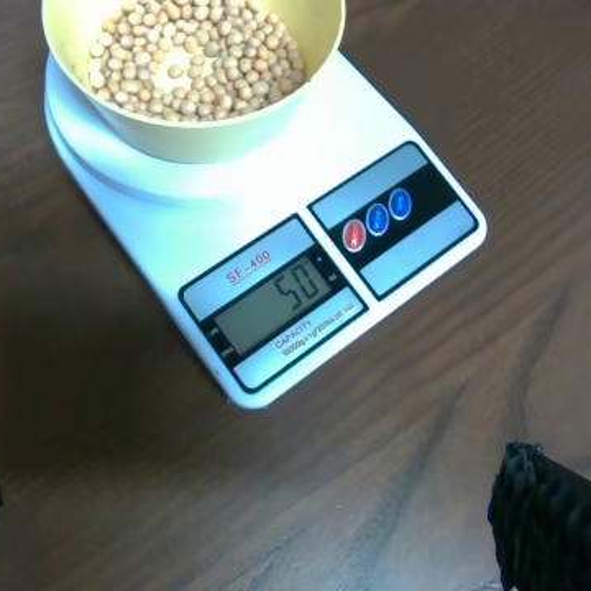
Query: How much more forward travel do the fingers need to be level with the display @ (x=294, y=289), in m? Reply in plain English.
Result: Looking down the gripper's axis, the fingertips are behind the display @ (x=294, y=289) by 0.145 m.
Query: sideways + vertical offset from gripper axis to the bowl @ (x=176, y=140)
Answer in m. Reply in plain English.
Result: Aligning the claw with the bowl @ (x=176, y=140) in the end effector's frame takes 0.028 m left and 0.034 m up.
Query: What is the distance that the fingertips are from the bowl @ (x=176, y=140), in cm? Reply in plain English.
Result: From the end effector fingertips to the bowl @ (x=176, y=140) it is 15.5 cm.
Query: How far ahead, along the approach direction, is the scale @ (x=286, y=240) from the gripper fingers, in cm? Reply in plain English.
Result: Depth-wise, along the approach, the scale @ (x=286, y=240) lies in front of the fingers by 16.0 cm.
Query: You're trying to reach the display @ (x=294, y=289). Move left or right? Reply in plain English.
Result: To reach the display @ (x=294, y=289), the hand has to go right.
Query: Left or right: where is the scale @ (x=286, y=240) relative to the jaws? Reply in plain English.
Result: To reach the scale @ (x=286, y=240), the hand has to go right.
